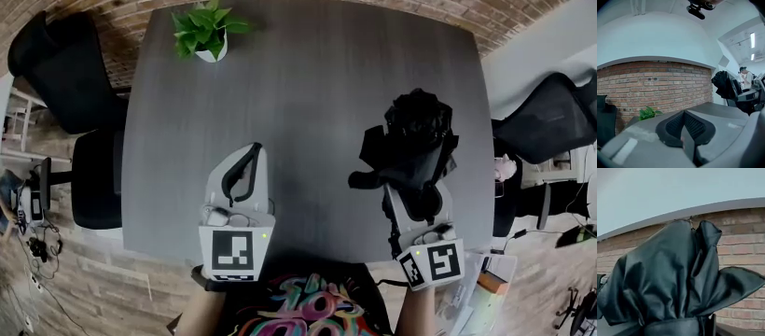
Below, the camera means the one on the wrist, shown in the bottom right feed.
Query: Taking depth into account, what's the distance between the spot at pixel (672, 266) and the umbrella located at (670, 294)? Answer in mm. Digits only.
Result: 22
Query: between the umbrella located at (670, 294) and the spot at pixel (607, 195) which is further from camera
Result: spot at pixel (607, 195)
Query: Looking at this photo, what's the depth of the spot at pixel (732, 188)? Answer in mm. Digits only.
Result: 518
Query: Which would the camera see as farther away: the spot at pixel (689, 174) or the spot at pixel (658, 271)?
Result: spot at pixel (689, 174)
